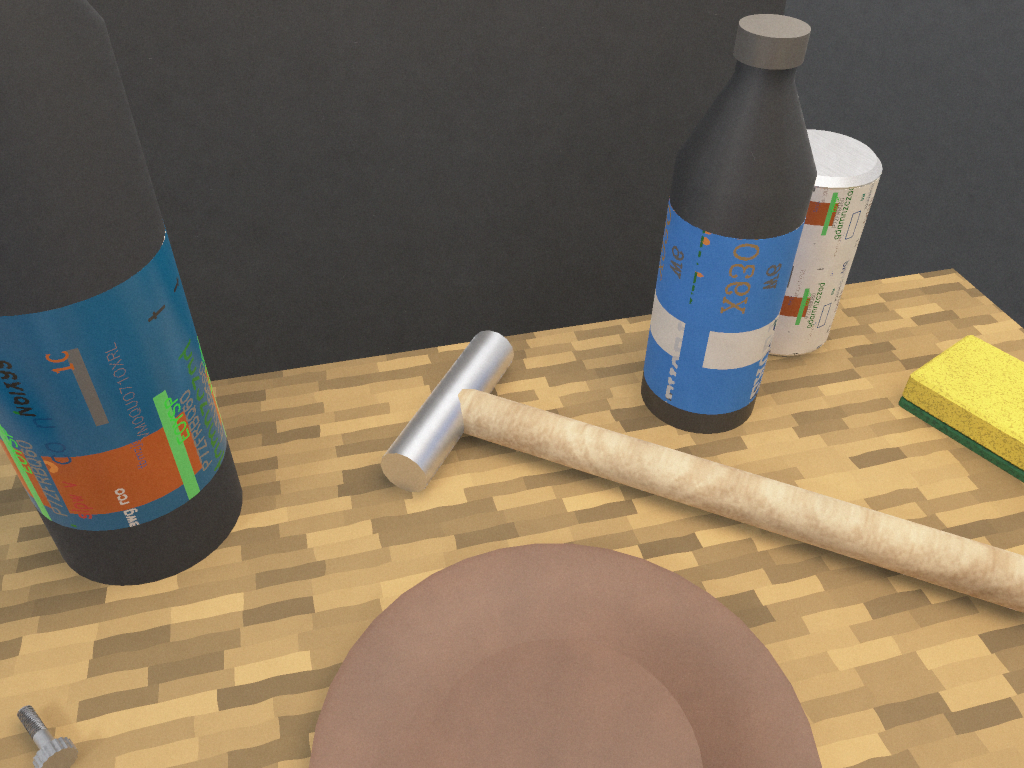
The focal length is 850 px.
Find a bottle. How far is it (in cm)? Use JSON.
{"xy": [731, 236], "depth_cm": 39.1}
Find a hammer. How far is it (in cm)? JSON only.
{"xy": [686, 481], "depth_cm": 41.8}
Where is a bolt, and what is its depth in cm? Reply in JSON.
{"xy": [46, 743], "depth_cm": 32.7}
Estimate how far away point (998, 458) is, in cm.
45.5
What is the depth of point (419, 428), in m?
0.436
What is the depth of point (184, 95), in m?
0.687
